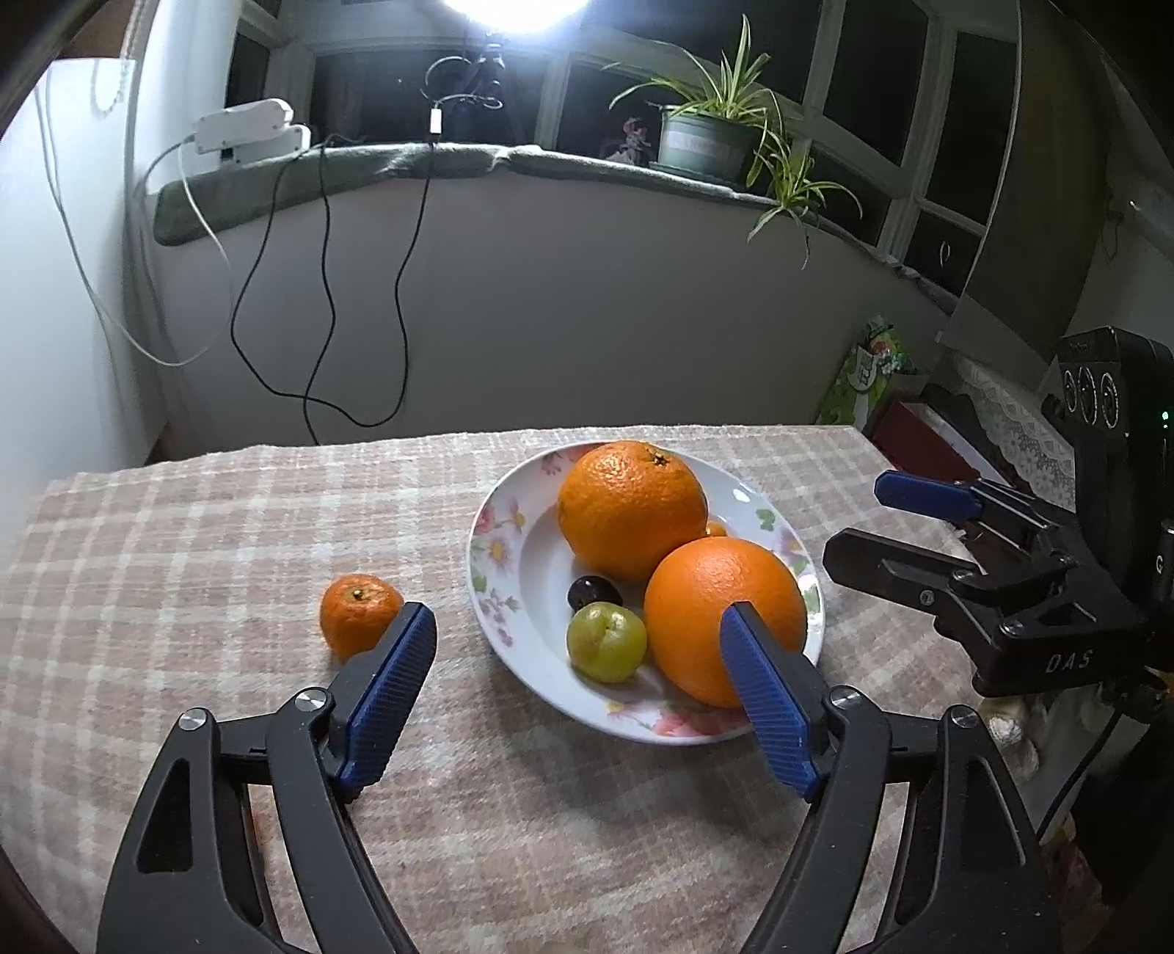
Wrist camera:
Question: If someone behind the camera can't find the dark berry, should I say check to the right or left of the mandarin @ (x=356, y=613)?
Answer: right

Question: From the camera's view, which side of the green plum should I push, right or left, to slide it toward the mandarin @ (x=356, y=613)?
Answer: right

